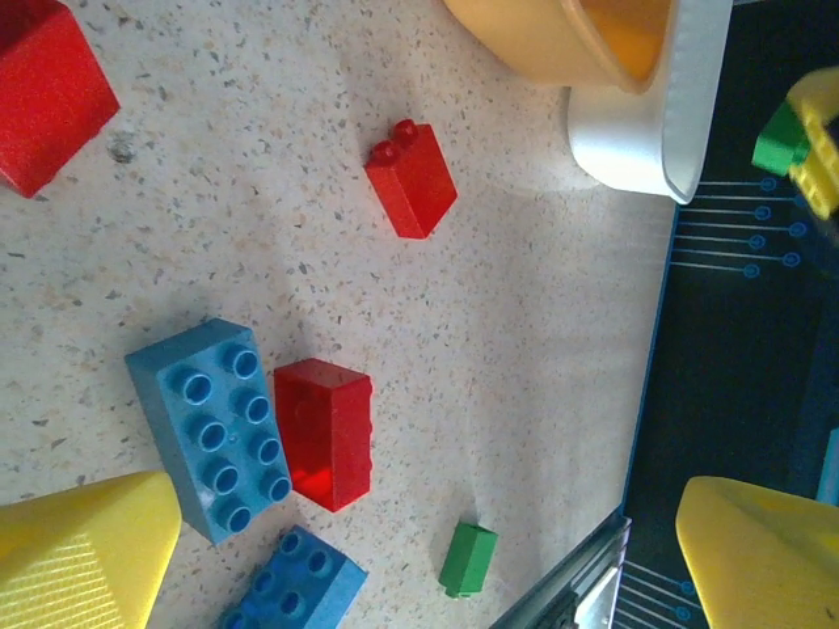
**How far should the fingers shift up or down, in the wrist frame, to be in line with the yellow-orange container @ (x=560, y=42)?
1: 7.8 centimetres down 2: 7.8 centimetres up**
2: 7.8 centimetres up

**Shift needed to aim at the red lego @ (x=407, y=169), excluding any forward motion?
1: 0.9 centimetres to the left, then 3.1 centimetres down 2: 0.9 centimetres to the left, then 3.1 centimetres up**
2: 0.9 centimetres to the left, then 3.1 centimetres up

**What's the forward offset of the yellow-orange container @ (x=560, y=42) from the fingertips along the tool axis?
1: 18.4 centimetres 2: 8.6 centimetres 3: 12.5 centimetres**
1: 18.4 centimetres

**how far sideways is the larger blue lego @ (x=199, y=380) from the tool tip
1: 6.5 centimetres to the left 2: 6.5 centimetres to the right**
1: 6.5 centimetres to the left

**Looking at the image, how far left or right of the fingertips is the yellow-orange container @ (x=560, y=42)?
1: 5.7 centimetres to the left 2: 5.7 centimetres to the right**
2: 5.7 centimetres to the right

**Along the viewing direction, how far away is the larger blue lego @ (x=199, y=380)?
1: 24.0 centimetres 2: 39.8 centimetres 3: 14.4 centimetres**
3: 14.4 centimetres

